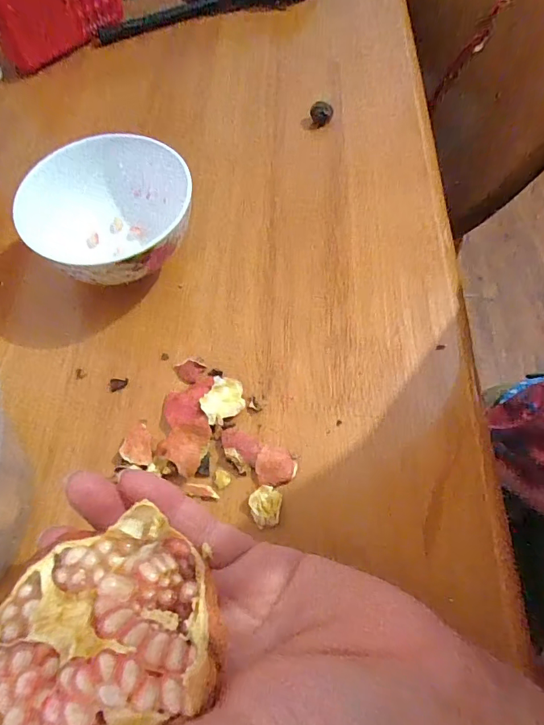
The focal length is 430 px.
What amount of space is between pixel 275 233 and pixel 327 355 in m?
0.092

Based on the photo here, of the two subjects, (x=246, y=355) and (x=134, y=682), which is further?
(x=246, y=355)

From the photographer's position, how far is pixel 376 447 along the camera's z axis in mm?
223

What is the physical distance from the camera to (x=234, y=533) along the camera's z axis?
0.169 metres

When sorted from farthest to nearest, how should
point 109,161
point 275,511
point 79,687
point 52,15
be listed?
point 52,15 → point 109,161 → point 275,511 → point 79,687

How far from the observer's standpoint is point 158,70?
0.432m

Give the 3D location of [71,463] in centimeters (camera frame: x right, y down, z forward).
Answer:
(-10.1, 5.1, 20.7)

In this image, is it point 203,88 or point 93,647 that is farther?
point 203,88

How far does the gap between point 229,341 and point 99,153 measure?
142 millimetres

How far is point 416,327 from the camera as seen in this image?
254 mm

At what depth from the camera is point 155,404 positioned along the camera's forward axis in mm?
230

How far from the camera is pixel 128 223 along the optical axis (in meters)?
0.278

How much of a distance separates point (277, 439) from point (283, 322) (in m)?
0.072

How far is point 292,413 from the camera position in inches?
9.01

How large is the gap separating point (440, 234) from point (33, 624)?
29.0cm

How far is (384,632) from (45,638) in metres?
0.096

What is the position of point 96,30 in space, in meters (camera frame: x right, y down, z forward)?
(-0.159, -0.297, 0.377)

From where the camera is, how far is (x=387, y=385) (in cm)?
23.8

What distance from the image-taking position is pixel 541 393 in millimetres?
456

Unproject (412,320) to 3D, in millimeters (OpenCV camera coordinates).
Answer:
(78, -23, 256)

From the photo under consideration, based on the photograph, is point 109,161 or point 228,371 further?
point 109,161

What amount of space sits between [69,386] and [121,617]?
6.03 inches

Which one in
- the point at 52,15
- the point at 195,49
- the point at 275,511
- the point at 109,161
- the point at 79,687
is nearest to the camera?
the point at 79,687
